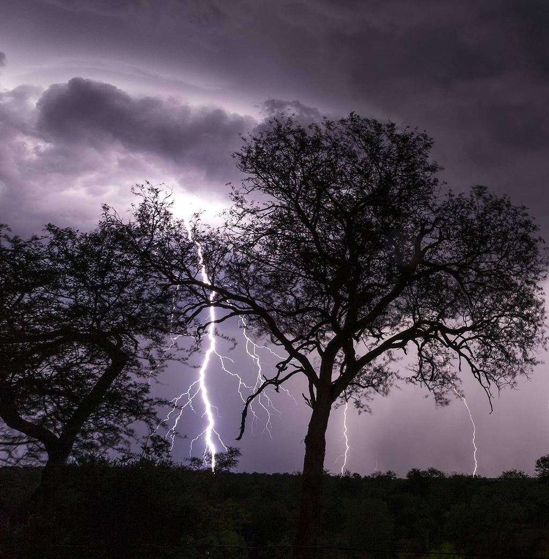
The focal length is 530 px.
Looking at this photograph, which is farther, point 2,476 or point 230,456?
point 230,456

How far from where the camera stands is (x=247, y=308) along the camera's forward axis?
44.8ft

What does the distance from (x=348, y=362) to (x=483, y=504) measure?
11.2 meters

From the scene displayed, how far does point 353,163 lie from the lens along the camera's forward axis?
13.2 m

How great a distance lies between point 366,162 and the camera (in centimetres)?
1326

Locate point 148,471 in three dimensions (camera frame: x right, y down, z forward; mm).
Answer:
(-2152, 3282, 9133)

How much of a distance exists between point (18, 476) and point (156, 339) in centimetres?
417

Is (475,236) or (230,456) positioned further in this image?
(230,456)

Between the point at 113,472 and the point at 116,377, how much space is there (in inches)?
157

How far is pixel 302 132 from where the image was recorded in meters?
13.3

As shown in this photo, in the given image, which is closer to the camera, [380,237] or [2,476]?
[2,476]

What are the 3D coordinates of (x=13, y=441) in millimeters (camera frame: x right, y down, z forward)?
(-5233, 3243, 10703)

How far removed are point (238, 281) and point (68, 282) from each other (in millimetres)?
4040

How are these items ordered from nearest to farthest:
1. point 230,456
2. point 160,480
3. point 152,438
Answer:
point 160,480
point 152,438
point 230,456

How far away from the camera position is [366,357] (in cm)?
1293

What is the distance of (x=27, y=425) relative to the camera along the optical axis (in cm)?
1159

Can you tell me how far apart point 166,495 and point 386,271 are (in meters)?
7.24

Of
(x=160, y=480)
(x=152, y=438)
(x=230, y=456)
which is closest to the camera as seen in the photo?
(x=160, y=480)

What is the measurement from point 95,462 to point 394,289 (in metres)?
7.54

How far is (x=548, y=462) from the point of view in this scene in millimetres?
36250

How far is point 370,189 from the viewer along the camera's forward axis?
43.5ft

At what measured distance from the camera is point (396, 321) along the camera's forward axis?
14.6 meters

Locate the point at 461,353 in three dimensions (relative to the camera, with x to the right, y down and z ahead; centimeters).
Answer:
(452, 180, 1291)
